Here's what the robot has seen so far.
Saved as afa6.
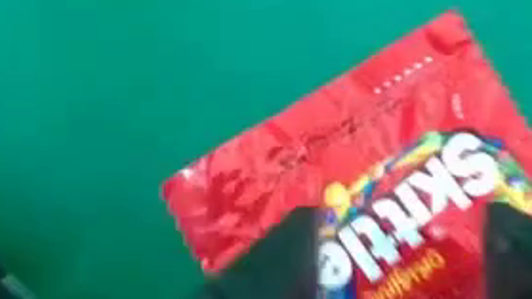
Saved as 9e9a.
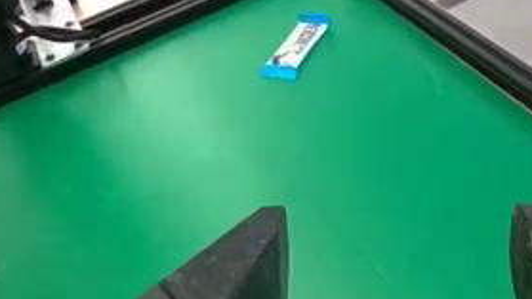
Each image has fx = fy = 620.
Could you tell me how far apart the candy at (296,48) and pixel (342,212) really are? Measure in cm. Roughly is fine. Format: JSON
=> {"estimate_cm": 21}
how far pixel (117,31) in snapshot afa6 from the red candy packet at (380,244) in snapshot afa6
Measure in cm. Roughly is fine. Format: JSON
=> {"estimate_cm": 10}
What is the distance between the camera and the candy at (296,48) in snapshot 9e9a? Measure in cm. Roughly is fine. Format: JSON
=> {"estimate_cm": 58}
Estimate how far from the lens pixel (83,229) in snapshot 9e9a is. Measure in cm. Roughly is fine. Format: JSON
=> {"estimate_cm": 49}
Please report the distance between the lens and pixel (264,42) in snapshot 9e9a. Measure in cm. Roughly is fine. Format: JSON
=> {"estimate_cm": 61}
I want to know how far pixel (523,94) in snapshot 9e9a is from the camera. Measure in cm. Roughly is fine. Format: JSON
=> {"estimate_cm": 46}
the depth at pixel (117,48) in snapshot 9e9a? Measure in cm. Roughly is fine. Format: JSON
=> {"estimate_cm": 66}
